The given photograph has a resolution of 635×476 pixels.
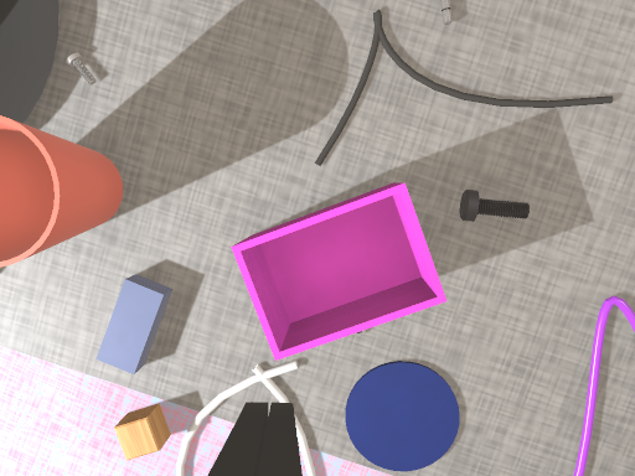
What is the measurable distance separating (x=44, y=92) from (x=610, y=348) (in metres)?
0.471

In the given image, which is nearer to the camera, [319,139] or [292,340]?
[292,340]

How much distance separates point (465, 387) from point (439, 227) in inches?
4.96

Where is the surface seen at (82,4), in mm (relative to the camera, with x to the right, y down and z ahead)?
(-174, -174, 393)

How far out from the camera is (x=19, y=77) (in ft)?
1.275

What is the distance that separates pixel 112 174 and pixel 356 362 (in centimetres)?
23.2

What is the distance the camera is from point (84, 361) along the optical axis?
0.423 metres

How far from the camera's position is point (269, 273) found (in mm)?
399

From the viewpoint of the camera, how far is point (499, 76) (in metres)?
0.383

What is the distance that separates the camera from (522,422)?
410 millimetres

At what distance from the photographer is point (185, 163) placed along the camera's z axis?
0.402m

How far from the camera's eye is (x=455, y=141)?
0.390m

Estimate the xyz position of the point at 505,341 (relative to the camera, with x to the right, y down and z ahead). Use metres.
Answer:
(0.143, 0.079, 0.404)

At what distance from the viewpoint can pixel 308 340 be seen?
341 mm

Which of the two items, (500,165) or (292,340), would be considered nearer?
(292,340)

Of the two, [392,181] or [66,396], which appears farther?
[66,396]

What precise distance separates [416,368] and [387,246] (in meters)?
0.097
